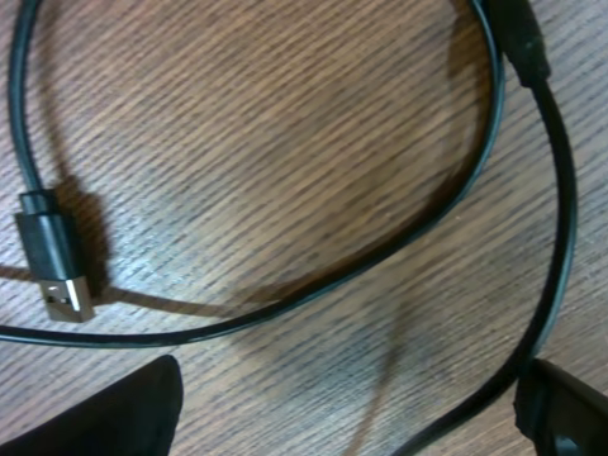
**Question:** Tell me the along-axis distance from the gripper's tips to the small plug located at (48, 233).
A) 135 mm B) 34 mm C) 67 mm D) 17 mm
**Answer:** D

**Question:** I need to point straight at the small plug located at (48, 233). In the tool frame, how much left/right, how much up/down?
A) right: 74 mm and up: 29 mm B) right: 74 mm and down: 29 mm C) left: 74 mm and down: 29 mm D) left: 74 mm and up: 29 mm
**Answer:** D

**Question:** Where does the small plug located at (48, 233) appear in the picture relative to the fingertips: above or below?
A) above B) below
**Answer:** A

